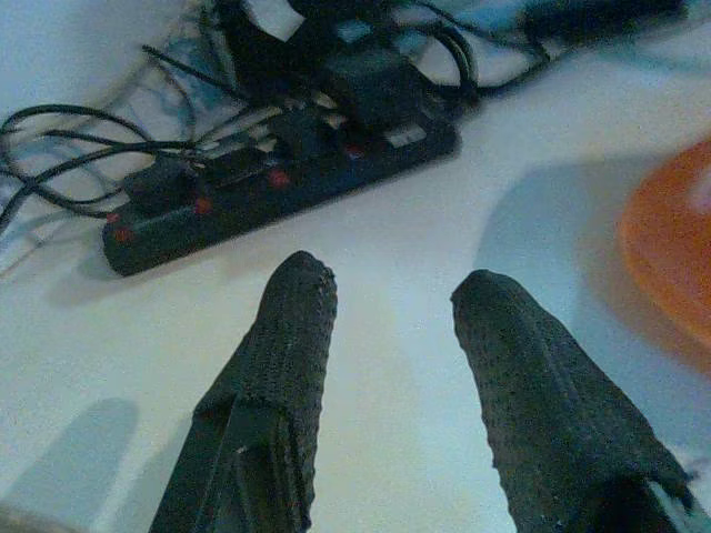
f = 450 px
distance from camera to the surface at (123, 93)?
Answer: 43.0 cm
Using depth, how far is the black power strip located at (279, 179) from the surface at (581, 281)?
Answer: 18.9 cm
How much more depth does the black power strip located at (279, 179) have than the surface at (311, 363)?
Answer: 21.9 cm
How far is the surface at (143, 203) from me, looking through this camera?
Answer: 29.0 cm
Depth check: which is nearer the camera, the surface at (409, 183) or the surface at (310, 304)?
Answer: the surface at (310, 304)
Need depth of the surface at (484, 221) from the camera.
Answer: 24.8 cm
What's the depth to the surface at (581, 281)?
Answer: 20.1 cm
